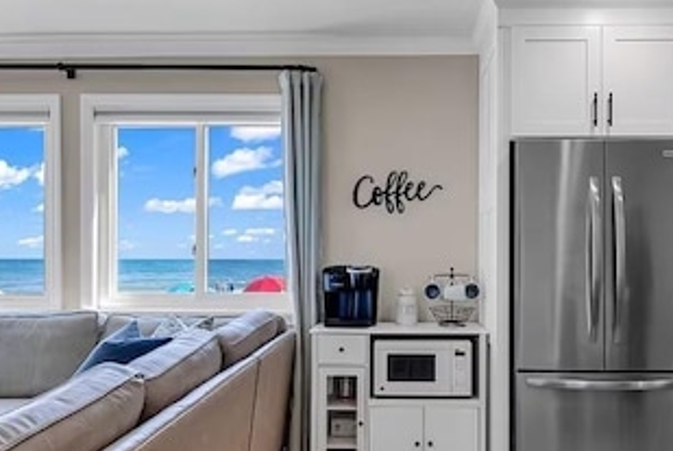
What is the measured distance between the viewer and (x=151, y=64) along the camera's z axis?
4.20 m

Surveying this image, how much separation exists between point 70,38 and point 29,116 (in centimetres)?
54

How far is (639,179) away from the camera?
3191 mm

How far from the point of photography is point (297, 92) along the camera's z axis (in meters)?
4.00

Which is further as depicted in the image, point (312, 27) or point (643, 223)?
point (312, 27)

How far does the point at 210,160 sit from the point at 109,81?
28.4 inches

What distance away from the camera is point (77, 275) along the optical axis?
4.24 meters

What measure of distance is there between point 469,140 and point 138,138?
6.49 ft

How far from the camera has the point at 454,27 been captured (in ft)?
12.7

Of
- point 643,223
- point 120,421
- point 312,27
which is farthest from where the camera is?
point 312,27

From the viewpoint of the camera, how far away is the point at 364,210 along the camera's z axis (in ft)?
13.5

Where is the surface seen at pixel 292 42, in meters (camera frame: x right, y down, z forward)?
(-0.24, -1.05, 4.12)

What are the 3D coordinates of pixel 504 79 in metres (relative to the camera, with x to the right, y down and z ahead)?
(0.81, -0.69, 3.35)

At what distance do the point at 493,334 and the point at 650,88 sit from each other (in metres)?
1.40

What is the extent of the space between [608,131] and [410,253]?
1.32 metres

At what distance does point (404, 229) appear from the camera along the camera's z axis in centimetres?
408

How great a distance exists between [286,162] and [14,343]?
168cm

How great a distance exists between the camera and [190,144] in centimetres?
432

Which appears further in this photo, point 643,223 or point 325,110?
point 325,110

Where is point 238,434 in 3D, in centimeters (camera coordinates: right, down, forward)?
(-36, 78, 263)

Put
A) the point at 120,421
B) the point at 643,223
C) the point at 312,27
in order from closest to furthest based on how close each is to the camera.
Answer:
1. the point at 120,421
2. the point at 643,223
3. the point at 312,27

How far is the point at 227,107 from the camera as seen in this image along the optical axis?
13.8ft
